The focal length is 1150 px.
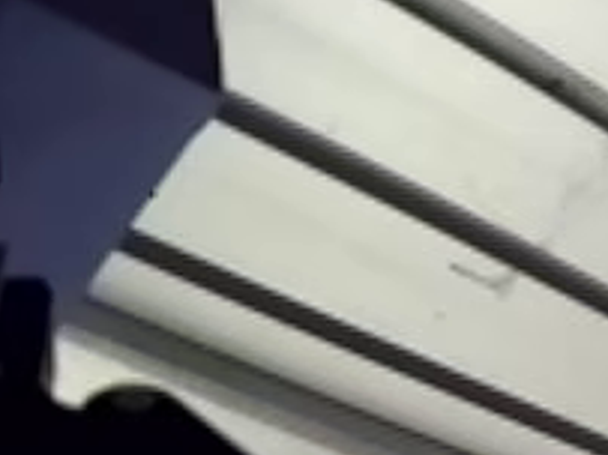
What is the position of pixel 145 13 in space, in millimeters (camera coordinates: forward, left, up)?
(210, 29, 40)

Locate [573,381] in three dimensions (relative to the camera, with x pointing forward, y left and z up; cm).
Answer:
(36.2, -8.8, -5.0)

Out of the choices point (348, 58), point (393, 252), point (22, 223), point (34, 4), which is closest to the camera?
point (34, 4)

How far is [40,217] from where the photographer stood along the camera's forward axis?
0.216 m

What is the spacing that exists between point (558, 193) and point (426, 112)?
4.9cm

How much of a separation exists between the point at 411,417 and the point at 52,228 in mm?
179

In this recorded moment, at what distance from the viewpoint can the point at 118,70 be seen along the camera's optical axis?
199 mm

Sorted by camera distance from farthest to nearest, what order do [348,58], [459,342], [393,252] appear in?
[459,342]
[393,252]
[348,58]

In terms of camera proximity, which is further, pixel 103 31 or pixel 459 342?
pixel 459 342

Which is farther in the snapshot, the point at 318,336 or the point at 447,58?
the point at 318,336

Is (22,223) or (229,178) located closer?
(22,223)

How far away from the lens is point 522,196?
31.3 centimetres

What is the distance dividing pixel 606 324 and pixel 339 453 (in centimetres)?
9.2

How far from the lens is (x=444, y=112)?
295 mm

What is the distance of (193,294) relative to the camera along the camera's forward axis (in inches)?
12.75

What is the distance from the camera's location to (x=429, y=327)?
340 mm

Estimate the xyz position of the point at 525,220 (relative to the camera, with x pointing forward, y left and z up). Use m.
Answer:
(0.319, -0.062, 0.002)

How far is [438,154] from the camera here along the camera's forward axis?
0.303 meters

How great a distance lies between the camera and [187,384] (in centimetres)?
33.2

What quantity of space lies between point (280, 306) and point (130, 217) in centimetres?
12.3

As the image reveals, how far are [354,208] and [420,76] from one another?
0.043 meters

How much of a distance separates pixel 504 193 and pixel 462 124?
27 millimetres

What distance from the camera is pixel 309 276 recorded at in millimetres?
324
